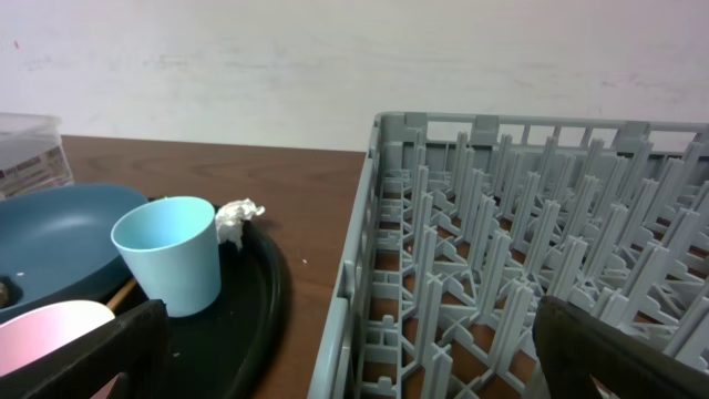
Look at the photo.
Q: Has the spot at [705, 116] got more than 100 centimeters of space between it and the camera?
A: No
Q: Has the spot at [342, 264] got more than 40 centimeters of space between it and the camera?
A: No
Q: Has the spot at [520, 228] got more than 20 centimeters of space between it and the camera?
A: Yes
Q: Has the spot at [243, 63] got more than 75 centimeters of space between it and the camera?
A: No
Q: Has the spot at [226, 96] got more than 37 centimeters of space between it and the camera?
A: Yes
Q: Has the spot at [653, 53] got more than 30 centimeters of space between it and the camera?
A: Yes
